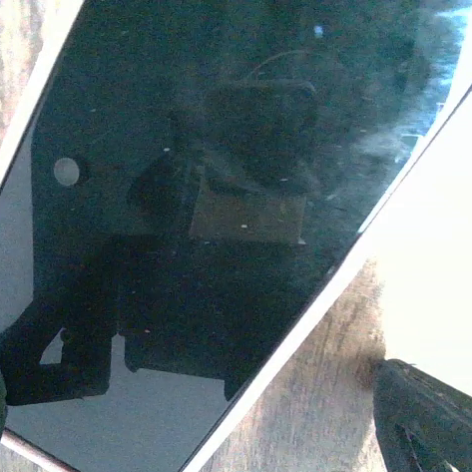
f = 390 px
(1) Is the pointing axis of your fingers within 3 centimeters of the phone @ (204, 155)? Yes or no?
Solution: no
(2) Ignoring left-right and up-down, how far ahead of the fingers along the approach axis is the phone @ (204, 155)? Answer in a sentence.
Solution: The approach depth from the fingertips to the phone @ (204, 155) is about 0.6 centimeters.
